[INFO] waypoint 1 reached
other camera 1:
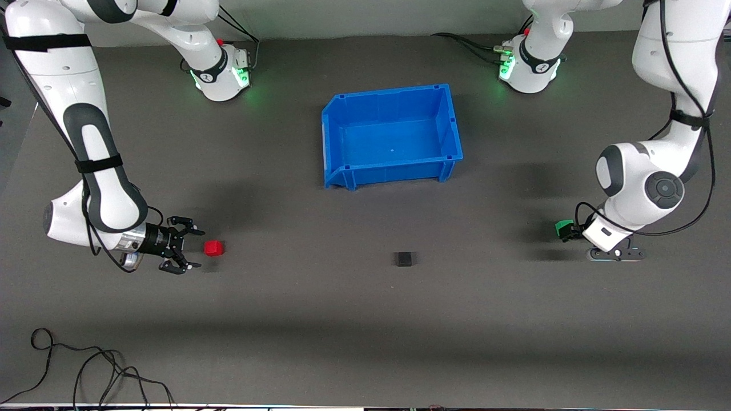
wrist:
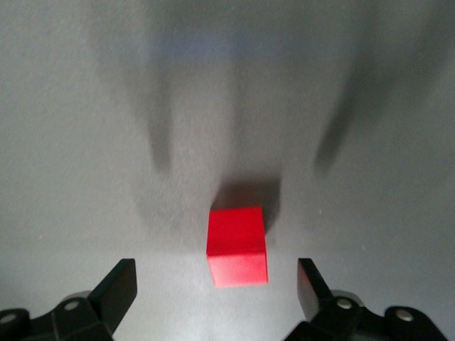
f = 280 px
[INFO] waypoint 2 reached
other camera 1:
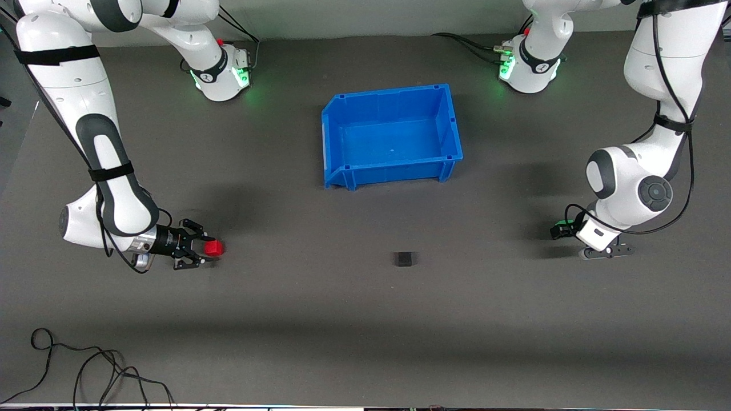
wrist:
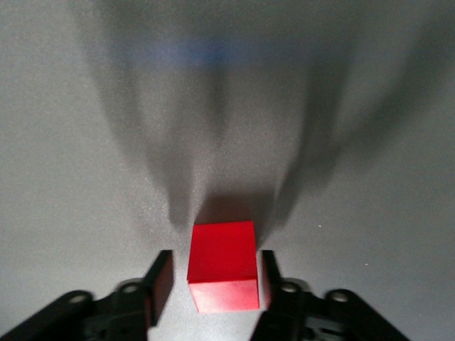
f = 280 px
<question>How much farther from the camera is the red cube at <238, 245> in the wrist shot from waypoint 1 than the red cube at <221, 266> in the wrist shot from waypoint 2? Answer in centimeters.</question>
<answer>2.6 centimeters.</answer>
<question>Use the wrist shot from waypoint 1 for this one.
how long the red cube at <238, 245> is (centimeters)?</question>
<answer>4.9 centimeters.</answer>
